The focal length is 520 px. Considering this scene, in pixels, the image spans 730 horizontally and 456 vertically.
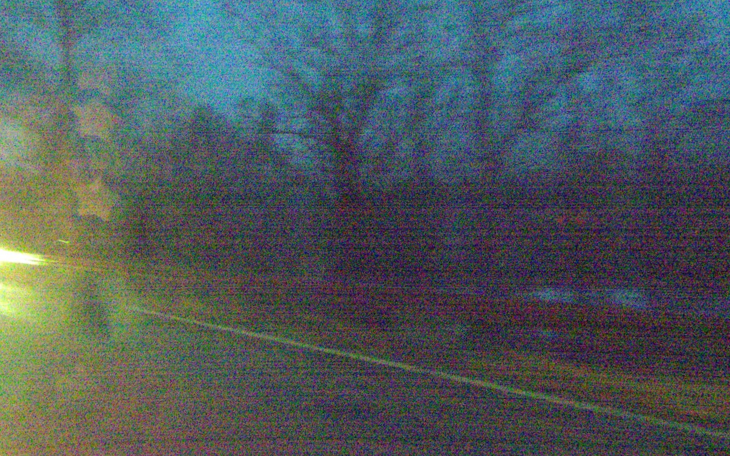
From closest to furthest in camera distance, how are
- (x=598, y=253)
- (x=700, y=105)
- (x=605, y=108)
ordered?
(x=598, y=253), (x=700, y=105), (x=605, y=108)

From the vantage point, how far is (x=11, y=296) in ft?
35.0

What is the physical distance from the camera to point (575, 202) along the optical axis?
3293 centimetres

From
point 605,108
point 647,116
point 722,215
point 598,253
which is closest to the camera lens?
point 722,215

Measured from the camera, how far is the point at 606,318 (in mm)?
31278

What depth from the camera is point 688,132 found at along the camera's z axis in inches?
1395

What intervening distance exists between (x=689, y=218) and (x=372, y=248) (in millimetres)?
17469

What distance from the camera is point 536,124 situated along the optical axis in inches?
1399

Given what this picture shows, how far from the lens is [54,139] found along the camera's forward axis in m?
19.3

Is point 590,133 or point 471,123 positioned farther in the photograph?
point 471,123

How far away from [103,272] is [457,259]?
37.5 m

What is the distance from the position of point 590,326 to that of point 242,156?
32206 mm

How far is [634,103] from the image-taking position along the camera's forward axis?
3685cm

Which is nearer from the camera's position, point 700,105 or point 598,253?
point 598,253

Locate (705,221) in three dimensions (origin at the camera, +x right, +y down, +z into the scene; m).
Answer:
(17.22, -0.32, 27.49)

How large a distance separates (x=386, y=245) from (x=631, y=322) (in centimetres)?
1743

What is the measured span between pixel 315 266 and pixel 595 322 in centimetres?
1925

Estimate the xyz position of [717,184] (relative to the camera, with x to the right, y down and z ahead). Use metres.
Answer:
(20.03, -2.45, 30.88)

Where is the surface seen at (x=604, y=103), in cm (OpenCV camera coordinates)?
(1851, -943, 4134)

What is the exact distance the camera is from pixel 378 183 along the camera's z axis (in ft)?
108

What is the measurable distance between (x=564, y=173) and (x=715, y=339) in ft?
43.5

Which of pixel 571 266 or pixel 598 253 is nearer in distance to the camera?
pixel 598 253

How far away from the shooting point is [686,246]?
30.6 meters
